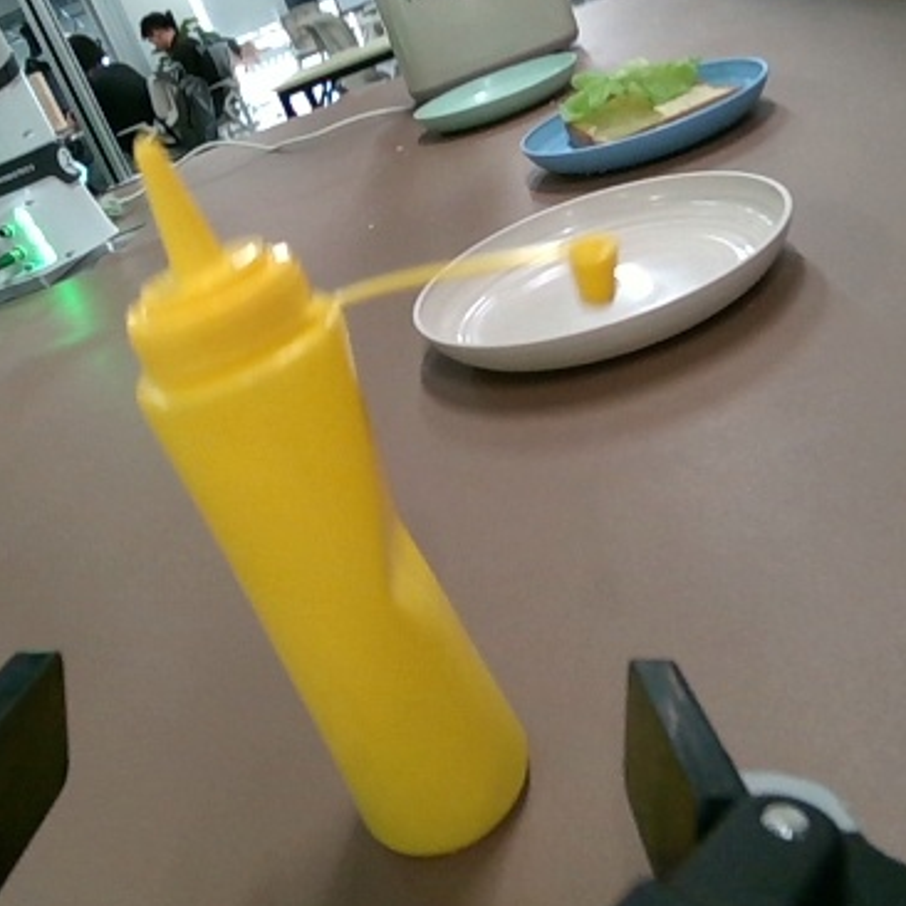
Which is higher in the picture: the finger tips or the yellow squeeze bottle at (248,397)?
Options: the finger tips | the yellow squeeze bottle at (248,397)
the yellow squeeze bottle at (248,397)
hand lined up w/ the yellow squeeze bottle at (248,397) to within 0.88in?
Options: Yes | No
No
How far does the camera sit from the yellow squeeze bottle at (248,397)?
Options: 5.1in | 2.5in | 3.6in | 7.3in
7.3in
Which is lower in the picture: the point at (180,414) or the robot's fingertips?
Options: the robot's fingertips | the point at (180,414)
the robot's fingertips
